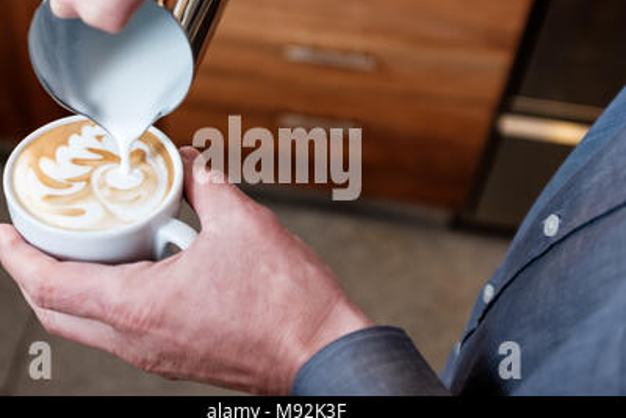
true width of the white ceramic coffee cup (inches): 4
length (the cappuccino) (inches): 4
